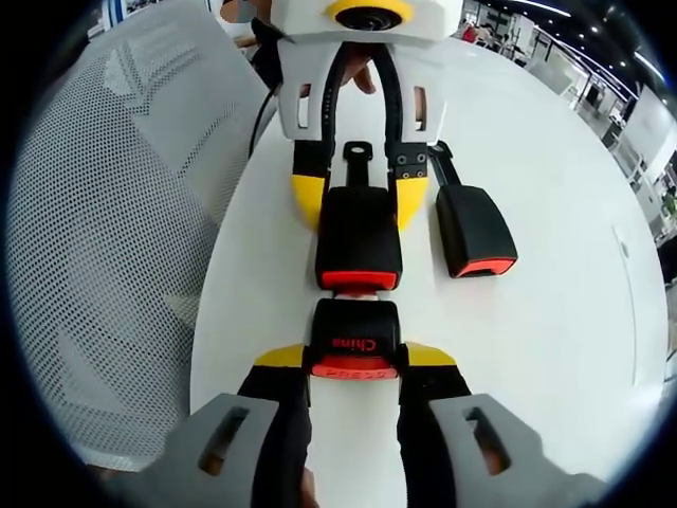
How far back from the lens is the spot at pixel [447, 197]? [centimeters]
15.4 cm

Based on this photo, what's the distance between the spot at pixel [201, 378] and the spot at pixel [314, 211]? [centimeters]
14.4 cm

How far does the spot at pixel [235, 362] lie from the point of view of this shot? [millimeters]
122 mm

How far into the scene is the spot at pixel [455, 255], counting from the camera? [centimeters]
14.0 cm

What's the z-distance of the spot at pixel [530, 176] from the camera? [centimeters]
21.7 cm

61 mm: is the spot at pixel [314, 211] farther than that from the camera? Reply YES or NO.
YES

